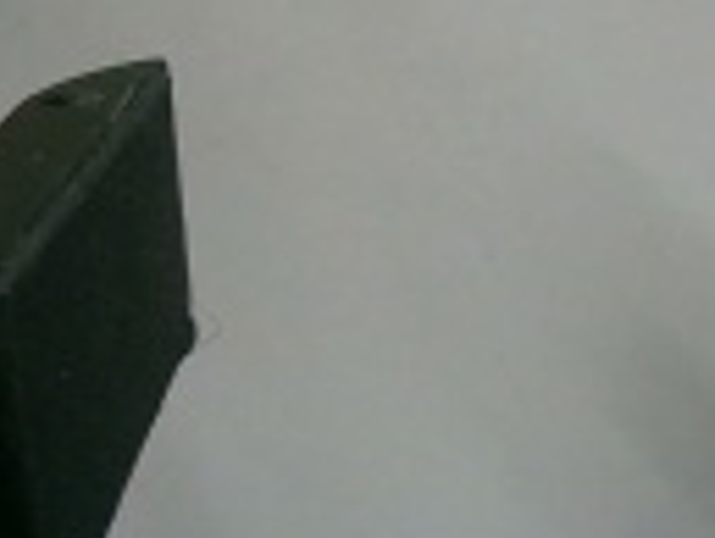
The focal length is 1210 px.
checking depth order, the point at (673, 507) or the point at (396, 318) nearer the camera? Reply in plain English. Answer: Weighing the point at (673, 507) against the point at (396, 318) for camera distance, the nearer is the point at (673, 507).
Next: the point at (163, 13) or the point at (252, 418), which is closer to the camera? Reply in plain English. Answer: Of the point at (252, 418) and the point at (163, 13), the one nearer the lens is the point at (252, 418).
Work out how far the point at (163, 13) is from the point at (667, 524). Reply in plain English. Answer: Going straight from the point at (163, 13) to the point at (667, 524) covers 14.0 centimetres.
